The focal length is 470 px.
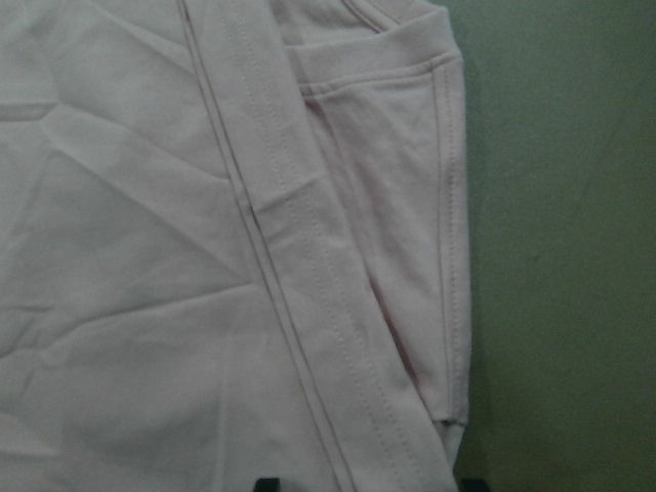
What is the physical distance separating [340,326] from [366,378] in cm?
2.0

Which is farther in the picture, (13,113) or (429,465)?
(13,113)

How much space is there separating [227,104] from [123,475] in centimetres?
13.7

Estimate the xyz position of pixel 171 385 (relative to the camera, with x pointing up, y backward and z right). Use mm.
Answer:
(-49, -163, -54)

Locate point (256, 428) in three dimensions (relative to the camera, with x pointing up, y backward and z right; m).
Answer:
(-0.062, -0.160, -0.024)

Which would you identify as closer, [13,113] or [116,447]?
[116,447]

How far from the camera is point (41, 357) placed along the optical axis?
0.166 m

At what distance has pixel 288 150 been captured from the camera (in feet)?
0.587

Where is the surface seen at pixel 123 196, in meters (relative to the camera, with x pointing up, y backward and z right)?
(0.018, -0.177, -0.077)

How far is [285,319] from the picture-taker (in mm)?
167

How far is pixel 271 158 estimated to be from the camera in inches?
7.02

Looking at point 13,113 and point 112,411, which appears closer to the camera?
point 112,411

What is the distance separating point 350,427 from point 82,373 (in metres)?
0.095

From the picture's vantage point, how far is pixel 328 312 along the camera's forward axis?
0.167m

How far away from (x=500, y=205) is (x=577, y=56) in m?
0.069

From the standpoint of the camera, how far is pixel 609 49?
0.184 m

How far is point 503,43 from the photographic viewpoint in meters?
0.186

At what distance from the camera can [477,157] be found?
177 mm

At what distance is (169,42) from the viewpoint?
18.9cm

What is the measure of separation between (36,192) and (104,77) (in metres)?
0.052

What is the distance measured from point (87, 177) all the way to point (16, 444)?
9.6 cm
